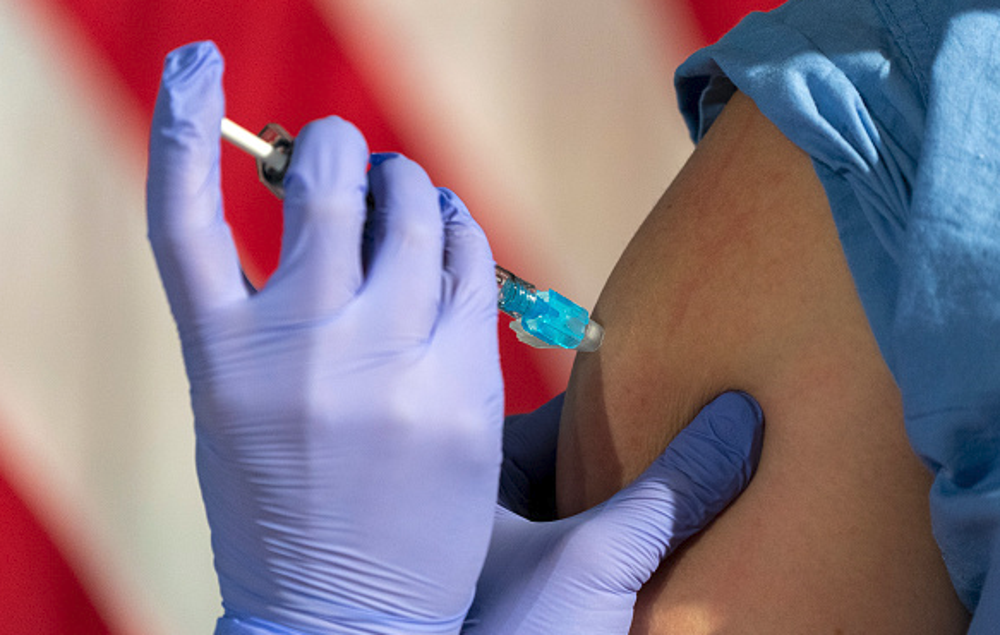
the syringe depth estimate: 12.6 inches
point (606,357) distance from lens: 13.1 inches
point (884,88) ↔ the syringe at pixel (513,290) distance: 4.2 inches
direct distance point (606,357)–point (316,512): 3.9 inches
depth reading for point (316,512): 10.9 inches
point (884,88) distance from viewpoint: 11.4 inches
